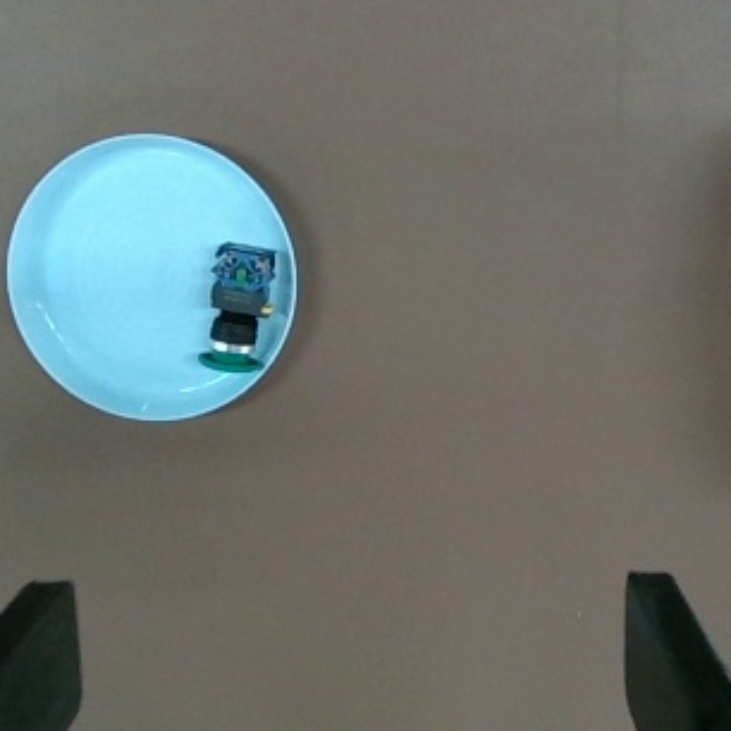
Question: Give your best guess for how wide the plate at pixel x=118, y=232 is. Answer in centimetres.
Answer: 18.3

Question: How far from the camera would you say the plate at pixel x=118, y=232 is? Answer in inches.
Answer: 23.4

